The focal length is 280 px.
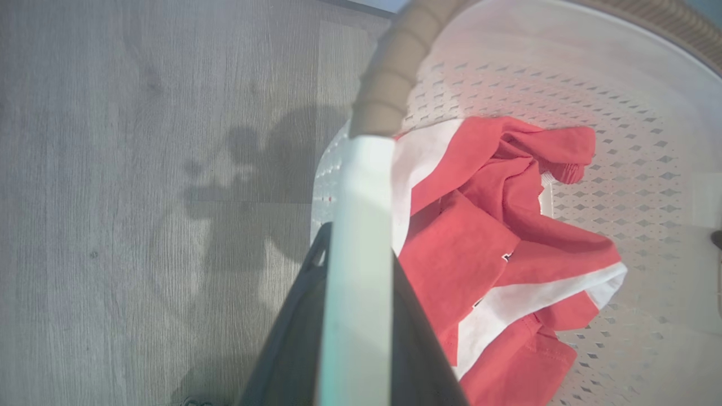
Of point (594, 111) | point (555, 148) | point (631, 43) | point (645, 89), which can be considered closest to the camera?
point (631, 43)

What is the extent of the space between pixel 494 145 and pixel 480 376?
15.4cm

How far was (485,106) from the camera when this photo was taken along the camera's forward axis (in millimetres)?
179

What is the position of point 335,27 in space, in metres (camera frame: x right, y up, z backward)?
(-0.039, 0.290, -0.472)

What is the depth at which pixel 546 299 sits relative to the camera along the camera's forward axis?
0.511ft

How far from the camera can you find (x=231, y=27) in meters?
0.42

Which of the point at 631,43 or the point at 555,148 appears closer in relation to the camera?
the point at 631,43

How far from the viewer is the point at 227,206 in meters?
0.42

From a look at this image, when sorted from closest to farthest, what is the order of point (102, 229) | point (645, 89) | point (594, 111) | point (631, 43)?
point (631, 43), point (645, 89), point (594, 111), point (102, 229)

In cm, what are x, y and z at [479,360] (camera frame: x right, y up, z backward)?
(7.9, -10.8, -17.8)

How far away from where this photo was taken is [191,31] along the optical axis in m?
0.40

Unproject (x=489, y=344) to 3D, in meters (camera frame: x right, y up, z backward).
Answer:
(0.087, -0.099, -0.182)

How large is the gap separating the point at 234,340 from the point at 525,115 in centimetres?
47.4

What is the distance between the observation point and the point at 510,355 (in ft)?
0.61

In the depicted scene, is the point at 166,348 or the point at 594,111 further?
the point at 166,348

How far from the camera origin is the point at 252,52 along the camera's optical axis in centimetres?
43.1

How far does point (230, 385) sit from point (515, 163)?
0.49m

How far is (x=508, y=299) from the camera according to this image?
16.7cm

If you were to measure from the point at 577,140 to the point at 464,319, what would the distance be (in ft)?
0.52

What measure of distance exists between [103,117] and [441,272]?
48.3cm

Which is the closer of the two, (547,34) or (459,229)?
(547,34)

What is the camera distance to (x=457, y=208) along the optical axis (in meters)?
0.17

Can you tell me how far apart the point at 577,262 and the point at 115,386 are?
56.4 cm
